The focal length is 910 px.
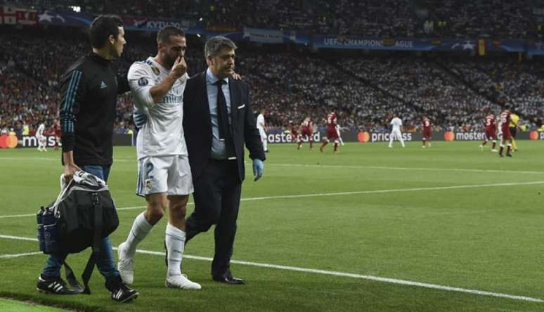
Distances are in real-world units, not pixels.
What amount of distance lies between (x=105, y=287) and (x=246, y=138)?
1.88 m

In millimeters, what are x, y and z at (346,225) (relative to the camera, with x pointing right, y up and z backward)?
(1055, -986, -12797)

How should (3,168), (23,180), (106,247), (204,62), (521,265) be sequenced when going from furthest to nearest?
1. (204,62)
2. (3,168)
3. (23,180)
4. (521,265)
5. (106,247)

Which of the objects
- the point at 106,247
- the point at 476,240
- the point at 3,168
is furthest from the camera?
the point at 3,168

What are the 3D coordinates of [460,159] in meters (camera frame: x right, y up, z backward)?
(7.36, -0.12, -35.38)

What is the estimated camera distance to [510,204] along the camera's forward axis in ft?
52.9

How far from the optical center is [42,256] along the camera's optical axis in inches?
381

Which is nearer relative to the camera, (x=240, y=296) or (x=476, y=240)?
(x=240, y=296)

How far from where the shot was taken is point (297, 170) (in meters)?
27.5

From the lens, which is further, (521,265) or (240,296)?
(521,265)

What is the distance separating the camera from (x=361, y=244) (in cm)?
1073

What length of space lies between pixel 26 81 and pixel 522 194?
4608 cm

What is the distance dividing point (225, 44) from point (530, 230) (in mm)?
6047

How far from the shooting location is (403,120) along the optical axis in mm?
72562

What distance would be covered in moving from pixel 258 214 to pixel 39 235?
7.55m

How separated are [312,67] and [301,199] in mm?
61189

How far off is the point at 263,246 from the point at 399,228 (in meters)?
2.61

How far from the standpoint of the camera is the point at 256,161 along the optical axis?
8461 mm

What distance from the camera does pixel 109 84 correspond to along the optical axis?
7332 millimetres

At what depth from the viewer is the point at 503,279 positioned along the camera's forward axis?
8.30 metres

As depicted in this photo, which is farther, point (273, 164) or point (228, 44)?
point (273, 164)

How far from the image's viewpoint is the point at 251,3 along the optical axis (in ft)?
254

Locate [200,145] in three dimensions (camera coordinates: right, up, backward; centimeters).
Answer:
(-63, 10, -804)
